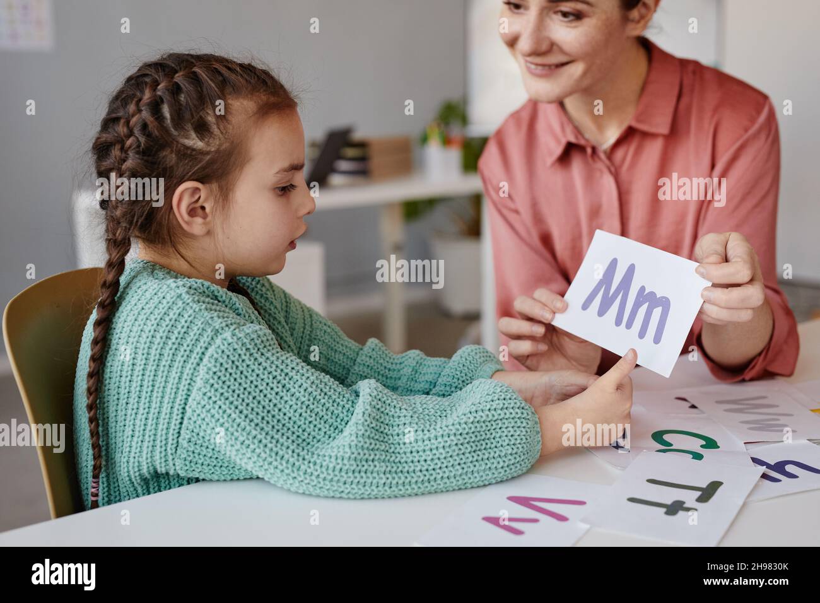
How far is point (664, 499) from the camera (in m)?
0.802
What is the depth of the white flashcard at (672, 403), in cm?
110.5
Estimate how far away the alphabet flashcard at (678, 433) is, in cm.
96.0
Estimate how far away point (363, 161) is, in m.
3.342
